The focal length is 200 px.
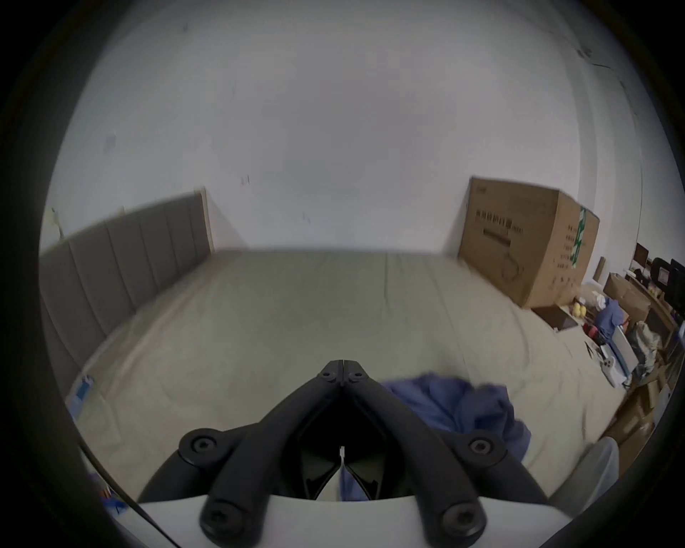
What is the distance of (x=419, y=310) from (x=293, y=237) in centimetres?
76.6

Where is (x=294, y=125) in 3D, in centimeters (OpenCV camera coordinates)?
(-24.0, -74.3, 81.4)

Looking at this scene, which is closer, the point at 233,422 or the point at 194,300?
the point at 233,422

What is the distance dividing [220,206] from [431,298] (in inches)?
45.19

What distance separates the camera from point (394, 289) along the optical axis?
2.345 feet

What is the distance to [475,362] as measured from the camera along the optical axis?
404mm

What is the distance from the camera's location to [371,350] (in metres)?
0.453

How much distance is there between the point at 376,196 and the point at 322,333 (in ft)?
2.544

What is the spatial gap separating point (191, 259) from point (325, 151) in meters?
0.860

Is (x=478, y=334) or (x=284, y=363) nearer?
(x=284, y=363)

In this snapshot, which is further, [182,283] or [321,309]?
[182,283]

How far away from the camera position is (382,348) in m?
0.459

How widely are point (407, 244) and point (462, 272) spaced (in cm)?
34.9

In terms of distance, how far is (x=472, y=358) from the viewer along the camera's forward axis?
0.417 m

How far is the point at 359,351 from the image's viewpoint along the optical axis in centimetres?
44.9

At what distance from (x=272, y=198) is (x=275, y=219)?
11.4cm

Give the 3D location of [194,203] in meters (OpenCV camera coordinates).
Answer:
(-0.775, -0.371, 0.828)

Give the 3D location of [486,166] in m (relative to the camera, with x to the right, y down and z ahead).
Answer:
(0.840, -0.639, 0.882)

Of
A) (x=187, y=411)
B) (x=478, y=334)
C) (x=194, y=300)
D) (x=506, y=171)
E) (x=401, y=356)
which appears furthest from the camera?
(x=506, y=171)

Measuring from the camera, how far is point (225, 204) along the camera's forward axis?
97.1 cm

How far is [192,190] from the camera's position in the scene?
0.911 m

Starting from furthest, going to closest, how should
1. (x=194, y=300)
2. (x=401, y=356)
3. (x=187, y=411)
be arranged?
(x=194, y=300) > (x=401, y=356) > (x=187, y=411)

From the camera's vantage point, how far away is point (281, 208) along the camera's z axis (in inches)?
39.48
